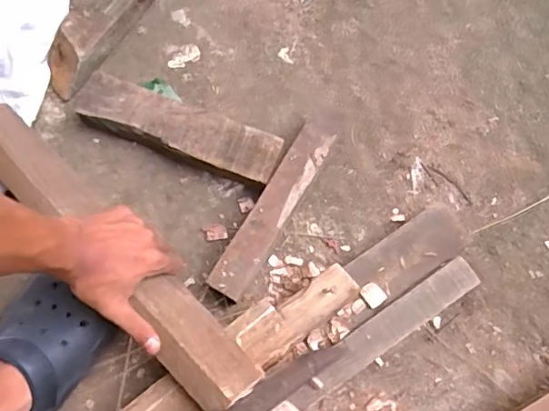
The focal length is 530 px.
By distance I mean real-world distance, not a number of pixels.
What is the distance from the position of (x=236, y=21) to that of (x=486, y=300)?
1.581 ft

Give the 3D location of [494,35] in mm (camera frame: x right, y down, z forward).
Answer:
(294, -228, 714)

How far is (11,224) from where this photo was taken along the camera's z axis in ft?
1.192

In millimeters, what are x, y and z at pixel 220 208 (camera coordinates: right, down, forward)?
(-68, 4, 666)

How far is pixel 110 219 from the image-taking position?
53.3 centimetres

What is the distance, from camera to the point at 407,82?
27.48 inches

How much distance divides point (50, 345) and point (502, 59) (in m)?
0.649

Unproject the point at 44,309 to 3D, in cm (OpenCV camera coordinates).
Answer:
(-25.1, 11.3, 58.0)

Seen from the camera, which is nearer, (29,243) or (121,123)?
(29,243)

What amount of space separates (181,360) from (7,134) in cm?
34.8

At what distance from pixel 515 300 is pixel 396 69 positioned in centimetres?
32.5

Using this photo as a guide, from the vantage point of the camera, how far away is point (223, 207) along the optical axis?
0.666 metres

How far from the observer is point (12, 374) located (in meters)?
0.517

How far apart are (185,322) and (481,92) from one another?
0.476m

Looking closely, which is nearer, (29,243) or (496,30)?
(29,243)

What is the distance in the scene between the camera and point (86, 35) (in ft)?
2.232

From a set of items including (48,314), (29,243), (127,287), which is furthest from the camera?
(48,314)

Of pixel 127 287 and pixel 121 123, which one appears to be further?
pixel 121 123

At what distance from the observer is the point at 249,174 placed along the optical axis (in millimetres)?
626

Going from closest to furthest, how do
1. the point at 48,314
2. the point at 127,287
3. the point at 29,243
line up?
the point at 29,243, the point at 127,287, the point at 48,314

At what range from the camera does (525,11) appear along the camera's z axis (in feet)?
2.353

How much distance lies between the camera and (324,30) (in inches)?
28.50

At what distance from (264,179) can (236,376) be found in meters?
0.231
